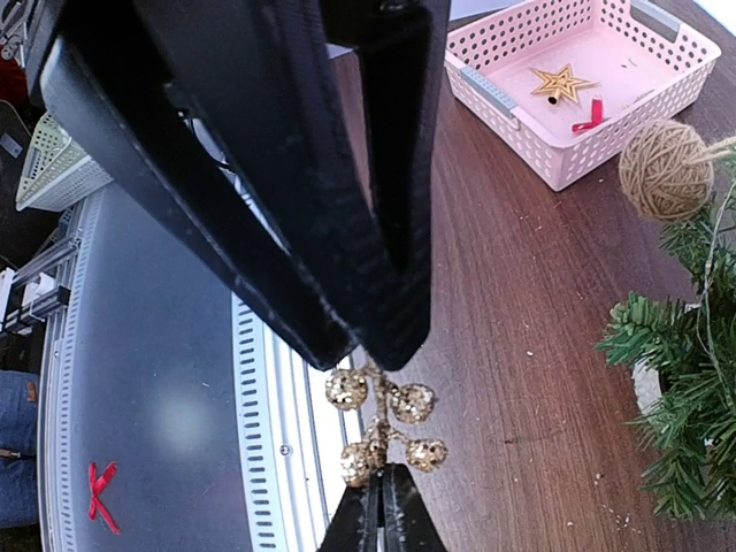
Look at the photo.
Input: Could you figure out which of point (451, 501) and point (519, 77) is farther away?
Output: Point (519, 77)
Input: From where the camera sits, does point (465, 284) lie nearer than point (376, 143)? Write 1 for yes and 0 for no.
Output: 0
Input: From the camera's point of view, which is nearer: point (62, 474) or point (381, 71)?
Output: Point (381, 71)
Input: Along the viewing direction, how far away is point (644, 467)?
Output: 237 mm
